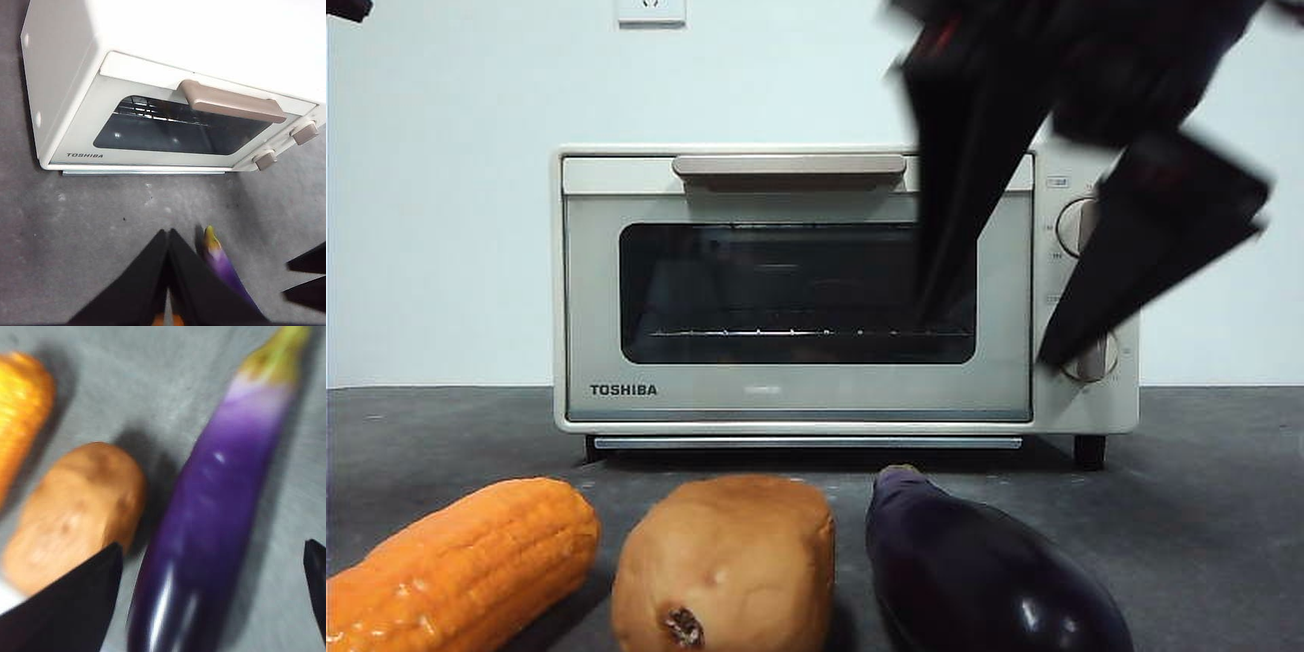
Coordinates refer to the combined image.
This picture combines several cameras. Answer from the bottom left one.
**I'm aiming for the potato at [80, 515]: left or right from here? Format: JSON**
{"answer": "left"}

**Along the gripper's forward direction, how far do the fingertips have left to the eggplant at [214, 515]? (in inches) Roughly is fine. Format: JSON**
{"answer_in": 2}

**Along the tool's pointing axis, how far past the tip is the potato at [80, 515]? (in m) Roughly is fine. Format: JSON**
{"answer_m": 0.07}

